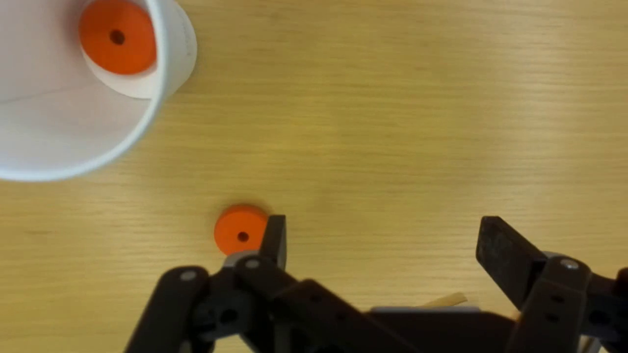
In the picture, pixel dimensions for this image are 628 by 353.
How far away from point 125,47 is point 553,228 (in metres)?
0.298

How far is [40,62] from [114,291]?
0.154m

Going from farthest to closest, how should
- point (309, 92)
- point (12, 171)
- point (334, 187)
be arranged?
point (334, 187) → point (309, 92) → point (12, 171)

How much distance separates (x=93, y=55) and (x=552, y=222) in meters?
0.309

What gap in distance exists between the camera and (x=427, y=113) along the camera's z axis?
0.733 feet

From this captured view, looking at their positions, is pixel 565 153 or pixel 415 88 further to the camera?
pixel 565 153

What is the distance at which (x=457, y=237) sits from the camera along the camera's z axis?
0.834 ft

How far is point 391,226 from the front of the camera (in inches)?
9.74

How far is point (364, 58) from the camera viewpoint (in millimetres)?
210

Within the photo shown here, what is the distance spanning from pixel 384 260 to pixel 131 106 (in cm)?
18.7

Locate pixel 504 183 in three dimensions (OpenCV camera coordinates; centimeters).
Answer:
(12.7, 0.4, 24.3)

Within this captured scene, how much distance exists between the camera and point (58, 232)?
230 mm

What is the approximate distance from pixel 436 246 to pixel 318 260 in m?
0.084

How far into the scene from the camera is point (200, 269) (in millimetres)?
111

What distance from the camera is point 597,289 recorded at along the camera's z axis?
111 mm

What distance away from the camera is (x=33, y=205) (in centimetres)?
22.3

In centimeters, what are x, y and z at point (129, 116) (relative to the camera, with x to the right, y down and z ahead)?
(-9.5, -3.1, 18.3)

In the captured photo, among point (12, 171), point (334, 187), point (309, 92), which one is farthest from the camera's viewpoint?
point (334, 187)

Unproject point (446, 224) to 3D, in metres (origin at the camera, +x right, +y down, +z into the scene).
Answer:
(0.090, 0.033, 0.250)

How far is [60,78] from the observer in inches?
7.11

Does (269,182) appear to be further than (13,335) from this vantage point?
No

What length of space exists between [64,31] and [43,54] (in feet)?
0.062
